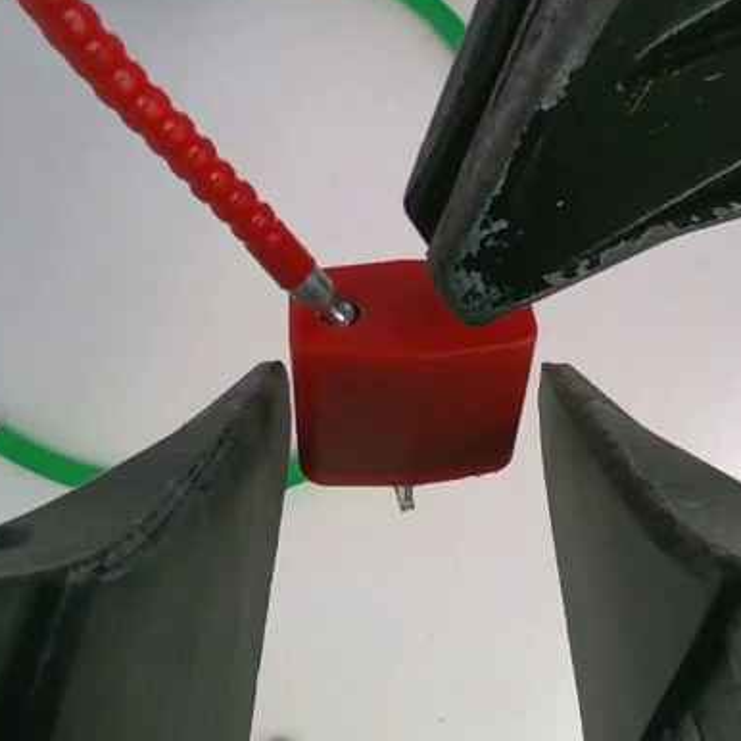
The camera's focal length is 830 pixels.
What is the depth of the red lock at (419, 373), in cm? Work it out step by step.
Actual size ≈ 3.2 cm
Edge pixels: (294, 373), (528, 373)
Size in the image = 528 - 294 = 234 px
Distance = focal length * actual size / size in the image = 830 * 3.2 / 234 = 11.4 cm
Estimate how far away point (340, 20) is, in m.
0.412
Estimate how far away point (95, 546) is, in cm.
7.0
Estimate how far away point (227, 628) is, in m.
0.100
